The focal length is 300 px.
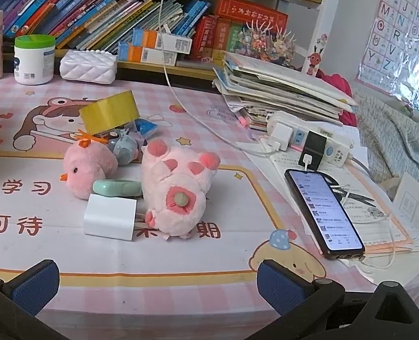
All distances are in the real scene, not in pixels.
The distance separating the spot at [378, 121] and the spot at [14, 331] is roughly 1.219m.
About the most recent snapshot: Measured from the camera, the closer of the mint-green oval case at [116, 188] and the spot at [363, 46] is the mint-green oval case at [116, 188].
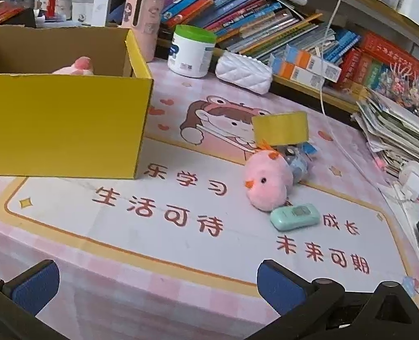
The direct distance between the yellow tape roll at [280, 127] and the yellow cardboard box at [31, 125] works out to 0.316m.
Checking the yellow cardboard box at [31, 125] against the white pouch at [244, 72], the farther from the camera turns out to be the white pouch.
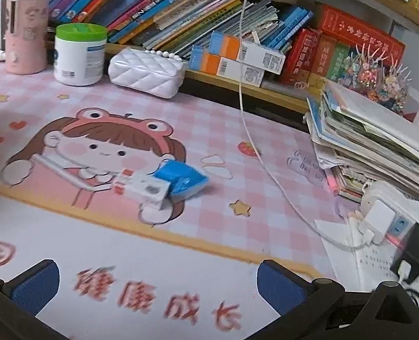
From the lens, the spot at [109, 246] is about 0.251m away.
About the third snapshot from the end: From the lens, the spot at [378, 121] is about 1.031m away.
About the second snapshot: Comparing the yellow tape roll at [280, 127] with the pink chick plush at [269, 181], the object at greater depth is the yellow tape roll.
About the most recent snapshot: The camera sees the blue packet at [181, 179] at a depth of 0.319m.
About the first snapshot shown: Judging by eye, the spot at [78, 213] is 0.306m from the camera.
